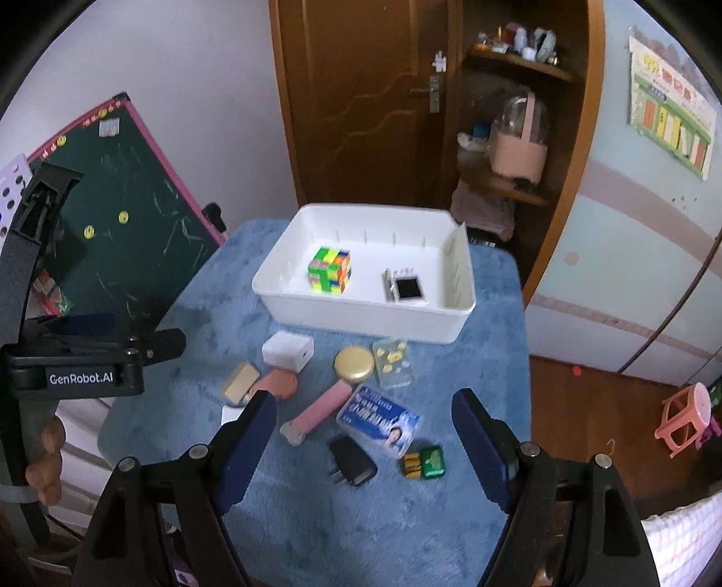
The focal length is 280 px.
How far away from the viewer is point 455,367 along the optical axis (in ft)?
1.221

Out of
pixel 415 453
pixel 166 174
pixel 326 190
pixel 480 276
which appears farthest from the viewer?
pixel 326 190

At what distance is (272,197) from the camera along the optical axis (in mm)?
1334

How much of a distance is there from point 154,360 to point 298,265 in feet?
1.359

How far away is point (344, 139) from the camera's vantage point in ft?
4.002

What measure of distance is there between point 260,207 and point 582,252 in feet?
4.623

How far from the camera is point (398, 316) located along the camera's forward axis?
35.6 cm

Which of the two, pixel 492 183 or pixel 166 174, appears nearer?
pixel 166 174

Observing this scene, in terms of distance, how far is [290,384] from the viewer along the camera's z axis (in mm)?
353

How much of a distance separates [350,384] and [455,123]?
1.215 metres

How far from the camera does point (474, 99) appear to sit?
2.812ft

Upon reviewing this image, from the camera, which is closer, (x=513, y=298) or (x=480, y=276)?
(x=513, y=298)

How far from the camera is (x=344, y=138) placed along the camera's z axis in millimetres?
1216

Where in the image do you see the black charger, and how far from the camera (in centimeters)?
[351, 460], 27.9 centimeters

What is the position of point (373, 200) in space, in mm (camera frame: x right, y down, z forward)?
(42, -662, 1461)

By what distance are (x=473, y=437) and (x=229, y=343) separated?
1.368 ft

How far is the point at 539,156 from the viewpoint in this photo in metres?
0.625

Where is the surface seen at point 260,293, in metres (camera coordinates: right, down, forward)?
(-0.147, -0.035, 0.371)
